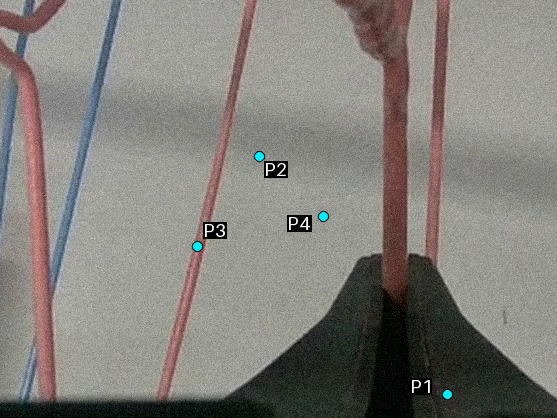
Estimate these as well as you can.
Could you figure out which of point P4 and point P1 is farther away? Point P4 is the farther one.
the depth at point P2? Around 609 mm.
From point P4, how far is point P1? Roughly 504 mm.
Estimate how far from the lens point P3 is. I'd say 581 mm.
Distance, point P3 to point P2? Approximately 91 mm.
